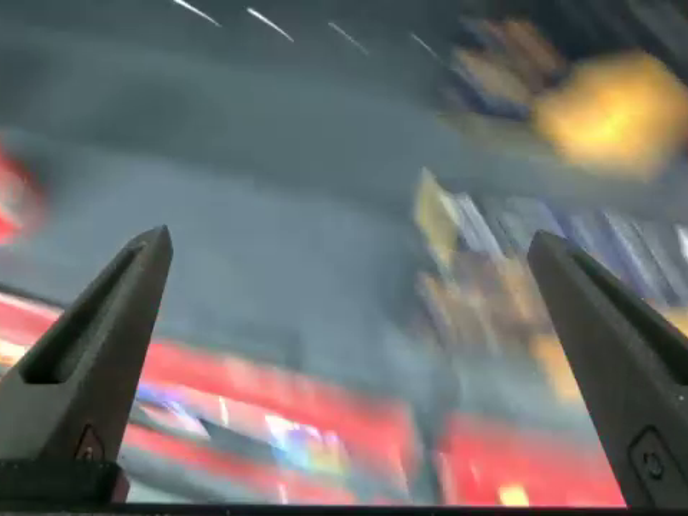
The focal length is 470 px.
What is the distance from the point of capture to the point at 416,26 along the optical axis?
0.446m

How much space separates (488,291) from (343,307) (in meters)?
0.109

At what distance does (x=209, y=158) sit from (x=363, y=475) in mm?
289

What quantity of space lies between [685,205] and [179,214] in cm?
41.3

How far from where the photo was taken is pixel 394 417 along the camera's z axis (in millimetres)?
296

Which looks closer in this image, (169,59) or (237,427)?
(237,427)

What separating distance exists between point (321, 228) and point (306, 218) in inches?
0.65

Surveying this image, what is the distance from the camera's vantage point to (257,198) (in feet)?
1.280

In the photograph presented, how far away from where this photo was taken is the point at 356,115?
45.6 cm

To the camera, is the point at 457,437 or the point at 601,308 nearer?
the point at 601,308

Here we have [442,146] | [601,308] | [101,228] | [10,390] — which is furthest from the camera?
[442,146]

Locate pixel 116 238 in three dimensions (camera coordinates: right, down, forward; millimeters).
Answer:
(-177, -15, 354)

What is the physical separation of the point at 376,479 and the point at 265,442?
76 millimetres

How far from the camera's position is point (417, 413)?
0.297 metres

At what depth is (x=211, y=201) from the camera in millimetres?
384

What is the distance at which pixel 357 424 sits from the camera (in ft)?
0.963

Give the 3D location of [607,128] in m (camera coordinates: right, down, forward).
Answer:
(0.223, -0.111, 0.406)

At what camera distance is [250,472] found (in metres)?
0.318

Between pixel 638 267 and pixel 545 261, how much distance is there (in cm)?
31.5

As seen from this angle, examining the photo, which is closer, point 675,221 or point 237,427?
point 237,427

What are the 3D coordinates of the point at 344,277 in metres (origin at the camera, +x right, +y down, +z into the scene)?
(0.000, 0.014, 0.351)

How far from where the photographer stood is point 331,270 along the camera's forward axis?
354 millimetres

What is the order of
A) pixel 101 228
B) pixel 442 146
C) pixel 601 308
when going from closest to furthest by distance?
pixel 601 308, pixel 101 228, pixel 442 146
